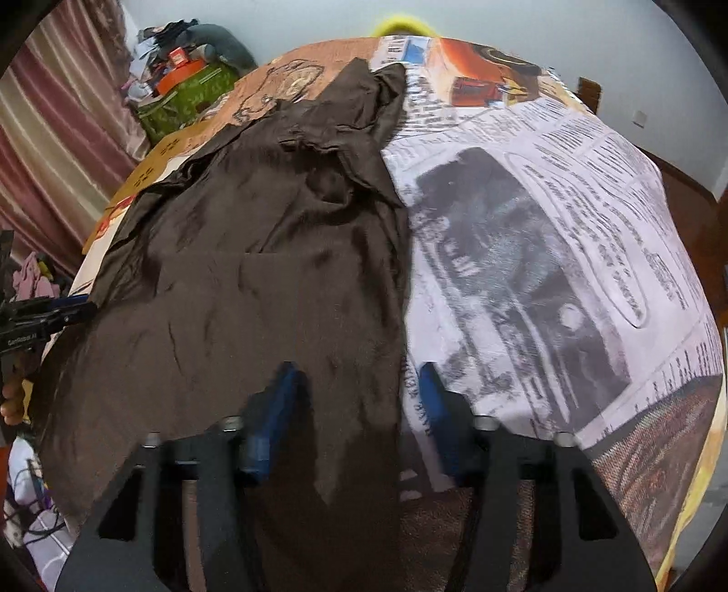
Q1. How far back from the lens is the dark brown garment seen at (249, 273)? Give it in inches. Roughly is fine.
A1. Looks like 6 in.

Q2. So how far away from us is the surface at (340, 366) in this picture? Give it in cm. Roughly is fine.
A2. It's 12 cm away.

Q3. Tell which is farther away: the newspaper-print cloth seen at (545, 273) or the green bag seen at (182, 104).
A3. The green bag, it's more distant.

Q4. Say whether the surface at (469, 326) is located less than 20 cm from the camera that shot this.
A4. Yes

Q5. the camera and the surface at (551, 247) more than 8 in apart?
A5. No

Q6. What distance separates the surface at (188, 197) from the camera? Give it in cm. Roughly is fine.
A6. Roughly 22 cm.

